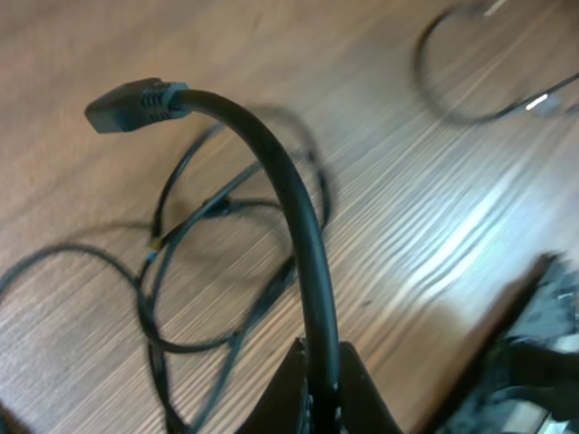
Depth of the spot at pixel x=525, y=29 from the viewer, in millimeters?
485mm.
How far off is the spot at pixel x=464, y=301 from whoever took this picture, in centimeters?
45.1cm.
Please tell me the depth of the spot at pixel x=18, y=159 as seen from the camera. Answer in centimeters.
32.3cm.
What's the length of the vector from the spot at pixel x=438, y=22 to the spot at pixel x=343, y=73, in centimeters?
13.6cm.
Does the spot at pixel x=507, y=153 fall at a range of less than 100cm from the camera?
Yes.
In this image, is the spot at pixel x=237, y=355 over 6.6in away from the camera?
Yes.
